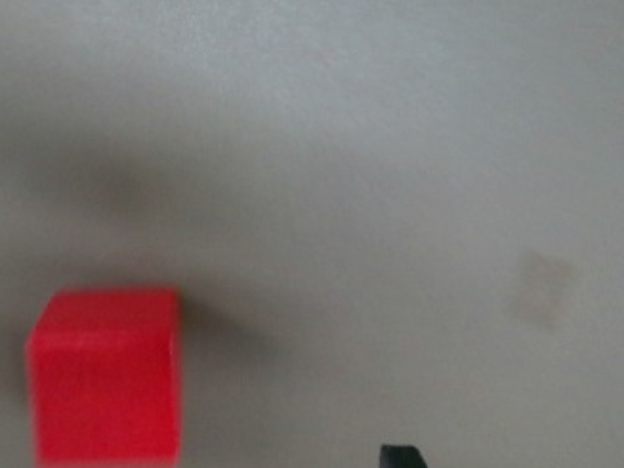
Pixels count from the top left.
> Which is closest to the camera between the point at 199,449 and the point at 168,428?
The point at 168,428.
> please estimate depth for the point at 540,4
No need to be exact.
290 mm.
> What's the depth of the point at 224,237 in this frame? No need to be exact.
291 mm.
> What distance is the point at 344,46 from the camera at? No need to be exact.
281 mm.
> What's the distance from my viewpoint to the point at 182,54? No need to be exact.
271 mm.
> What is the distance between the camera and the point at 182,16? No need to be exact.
268 mm.
